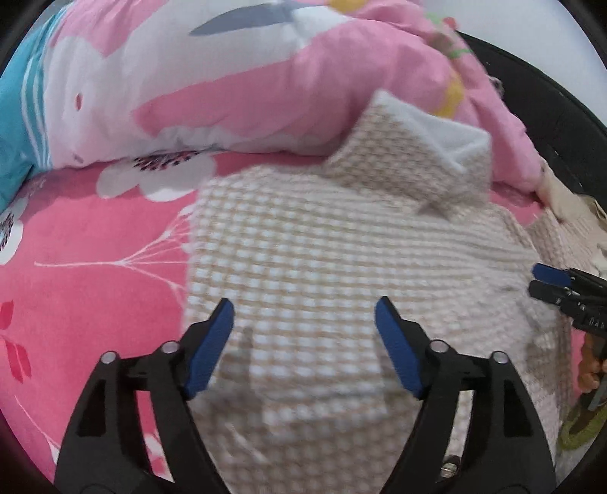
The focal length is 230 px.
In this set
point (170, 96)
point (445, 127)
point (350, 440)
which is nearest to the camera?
point (350, 440)

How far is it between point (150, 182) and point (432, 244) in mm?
334

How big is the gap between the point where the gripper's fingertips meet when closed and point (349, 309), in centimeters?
4.6

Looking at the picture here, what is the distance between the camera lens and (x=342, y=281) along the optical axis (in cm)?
17.4

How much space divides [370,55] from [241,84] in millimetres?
147

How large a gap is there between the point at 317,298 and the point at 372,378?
69 millimetres

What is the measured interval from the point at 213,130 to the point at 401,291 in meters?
0.25

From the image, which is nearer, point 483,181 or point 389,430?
point 389,430

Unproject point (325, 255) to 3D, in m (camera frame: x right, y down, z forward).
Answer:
(0.016, 0.011, 0.186)

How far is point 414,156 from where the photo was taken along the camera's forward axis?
8.44 inches

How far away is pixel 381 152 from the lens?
0.22 m

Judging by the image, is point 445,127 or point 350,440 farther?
point 445,127

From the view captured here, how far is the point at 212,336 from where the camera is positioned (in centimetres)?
8.4

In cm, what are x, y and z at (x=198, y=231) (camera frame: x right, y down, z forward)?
(-8.7, -0.8, 17.5)

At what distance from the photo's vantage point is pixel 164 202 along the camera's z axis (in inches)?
8.86

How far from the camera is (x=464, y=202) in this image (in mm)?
245

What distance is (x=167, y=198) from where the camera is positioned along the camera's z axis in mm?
229

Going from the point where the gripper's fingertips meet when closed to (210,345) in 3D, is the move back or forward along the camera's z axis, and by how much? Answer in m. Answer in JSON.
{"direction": "back", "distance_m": 0.050}

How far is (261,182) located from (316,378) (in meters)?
0.18

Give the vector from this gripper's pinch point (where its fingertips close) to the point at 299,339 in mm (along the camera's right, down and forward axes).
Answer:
(-4, 27, 10)

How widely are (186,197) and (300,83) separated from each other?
16.9 cm

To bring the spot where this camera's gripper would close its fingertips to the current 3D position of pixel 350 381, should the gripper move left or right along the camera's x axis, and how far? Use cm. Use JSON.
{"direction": "right", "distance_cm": 2.9}

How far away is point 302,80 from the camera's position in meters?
0.18

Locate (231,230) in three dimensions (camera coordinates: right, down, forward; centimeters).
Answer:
(-6.0, -0.9, 18.5)

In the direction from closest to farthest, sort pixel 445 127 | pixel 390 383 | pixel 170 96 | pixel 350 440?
pixel 350 440 → pixel 390 383 → pixel 170 96 → pixel 445 127

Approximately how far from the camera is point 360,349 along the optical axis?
0.467 ft

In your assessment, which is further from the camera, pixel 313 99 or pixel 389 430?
pixel 313 99
